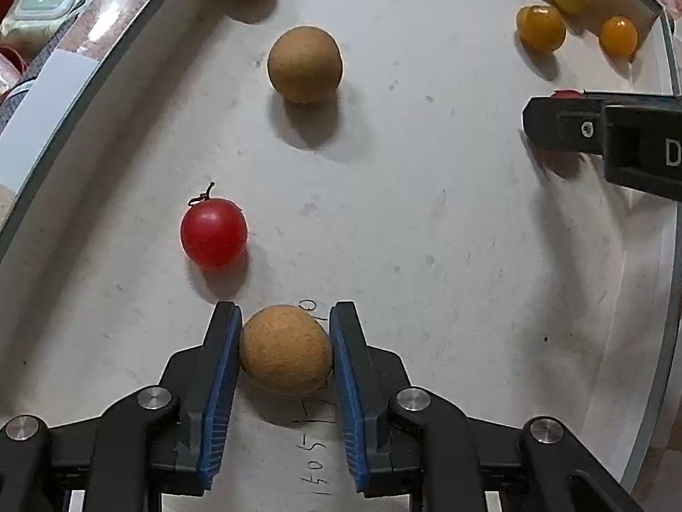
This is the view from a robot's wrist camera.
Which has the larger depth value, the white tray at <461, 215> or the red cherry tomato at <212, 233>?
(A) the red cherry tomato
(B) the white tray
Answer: (B) the white tray
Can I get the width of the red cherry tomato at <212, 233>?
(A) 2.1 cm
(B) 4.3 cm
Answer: (A) 2.1 cm
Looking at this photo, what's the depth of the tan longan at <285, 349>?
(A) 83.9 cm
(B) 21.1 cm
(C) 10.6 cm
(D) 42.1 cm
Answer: (C) 10.6 cm
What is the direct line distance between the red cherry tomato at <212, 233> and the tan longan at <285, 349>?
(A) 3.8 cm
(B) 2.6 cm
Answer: (A) 3.8 cm
